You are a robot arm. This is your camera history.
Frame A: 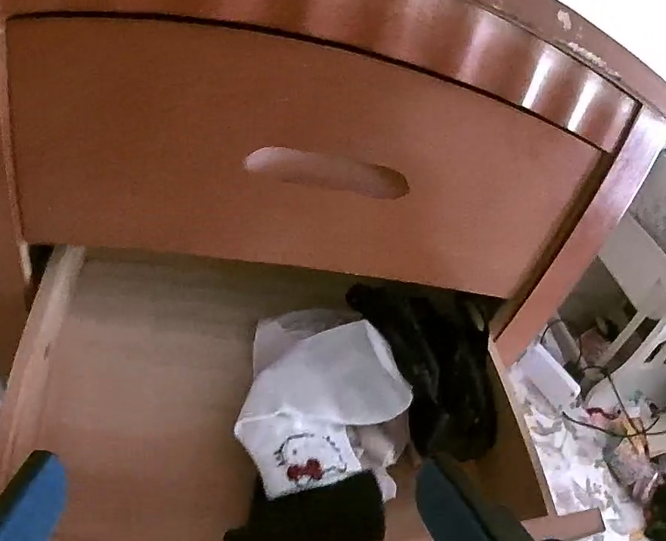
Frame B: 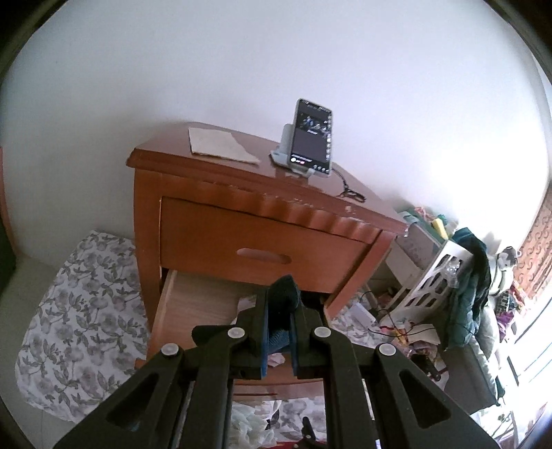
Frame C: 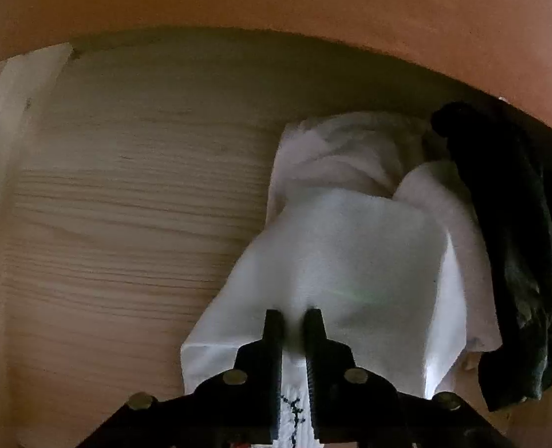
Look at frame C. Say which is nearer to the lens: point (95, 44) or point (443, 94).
Point (95, 44).
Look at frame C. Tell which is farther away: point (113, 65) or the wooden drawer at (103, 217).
Point (113, 65).
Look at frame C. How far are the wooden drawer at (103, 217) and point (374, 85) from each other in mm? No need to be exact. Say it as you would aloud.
One hundred seventy millimetres.
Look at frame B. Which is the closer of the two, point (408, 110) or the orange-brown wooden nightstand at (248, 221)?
The orange-brown wooden nightstand at (248, 221).
